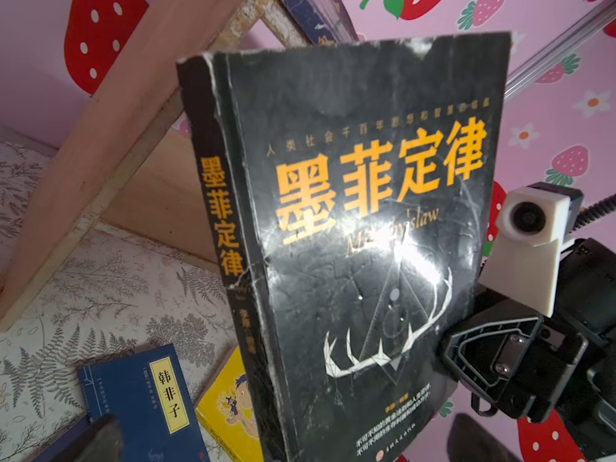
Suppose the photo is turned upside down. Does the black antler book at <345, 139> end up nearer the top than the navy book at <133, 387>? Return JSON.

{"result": "no"}

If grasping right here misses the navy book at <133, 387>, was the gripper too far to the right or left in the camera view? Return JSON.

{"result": "right"}

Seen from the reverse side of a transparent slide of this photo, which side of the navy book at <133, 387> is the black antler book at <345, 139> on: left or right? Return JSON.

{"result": "left"}

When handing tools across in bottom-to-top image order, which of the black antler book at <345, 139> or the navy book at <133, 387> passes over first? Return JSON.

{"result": "the navy book"}

